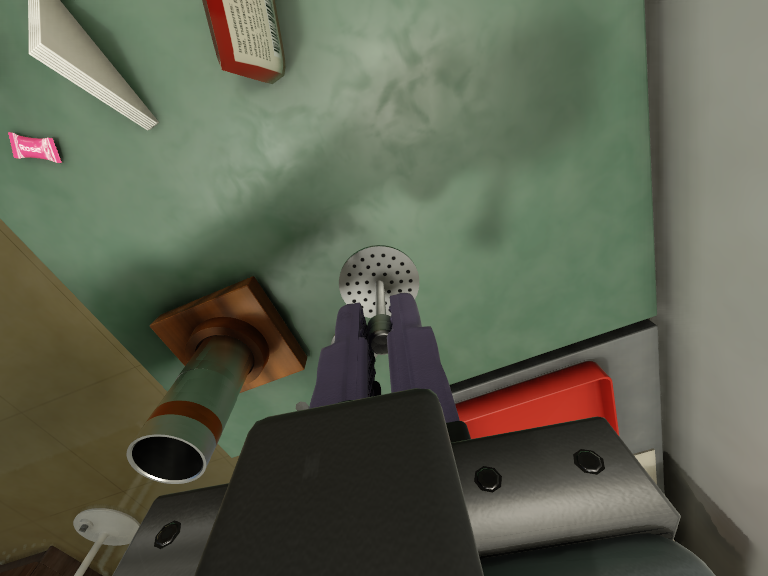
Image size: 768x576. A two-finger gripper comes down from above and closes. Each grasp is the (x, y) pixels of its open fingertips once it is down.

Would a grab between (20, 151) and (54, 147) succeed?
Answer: No

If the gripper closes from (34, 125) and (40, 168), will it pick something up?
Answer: Yes

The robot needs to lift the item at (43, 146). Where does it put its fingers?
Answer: [[28, 121], [43, 171]]

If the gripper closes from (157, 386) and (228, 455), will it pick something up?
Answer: Yes

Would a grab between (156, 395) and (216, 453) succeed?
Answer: Yes

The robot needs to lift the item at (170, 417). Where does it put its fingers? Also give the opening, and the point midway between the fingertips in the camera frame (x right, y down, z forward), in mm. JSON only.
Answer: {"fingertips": [[128, 416], [241, 427]], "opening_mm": 88, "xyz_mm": [-162, 110, 279]}

